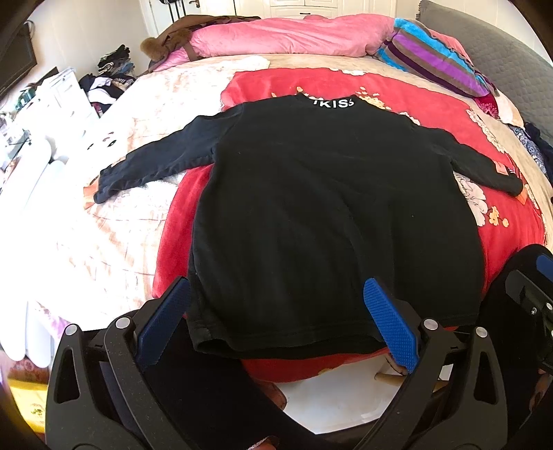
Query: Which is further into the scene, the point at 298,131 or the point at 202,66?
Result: The point at 202,66.
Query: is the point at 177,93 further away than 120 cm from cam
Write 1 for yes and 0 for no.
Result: 0
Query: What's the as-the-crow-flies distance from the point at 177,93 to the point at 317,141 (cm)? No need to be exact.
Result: ~50 cm.
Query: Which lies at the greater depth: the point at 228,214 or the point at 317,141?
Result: The point at 317,141.
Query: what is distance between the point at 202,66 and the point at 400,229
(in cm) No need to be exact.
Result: ~91 cm.
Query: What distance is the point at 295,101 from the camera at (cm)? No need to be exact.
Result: ~39 cm.
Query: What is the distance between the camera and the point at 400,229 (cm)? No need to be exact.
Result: ~23 cm.
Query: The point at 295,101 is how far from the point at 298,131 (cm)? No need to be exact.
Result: ~12 cm.
